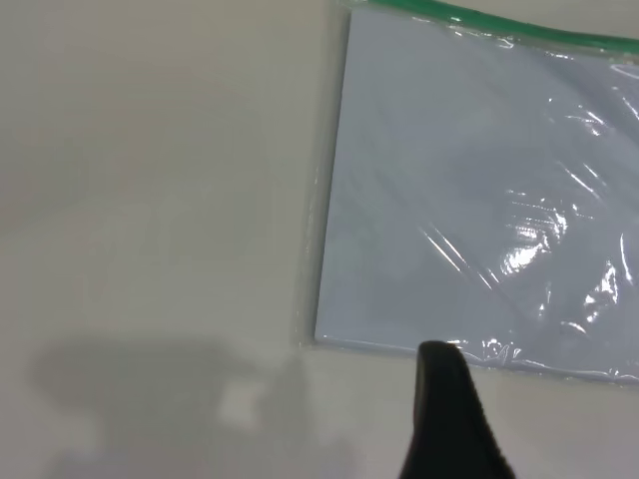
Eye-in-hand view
From the lens, the point at (373, 133) is about 37.3 cm away.
Measured from the camera, the point at (406, 421) is 35.5 cm away.
The point at (228, 54) sits 37.2 cm from the camera.
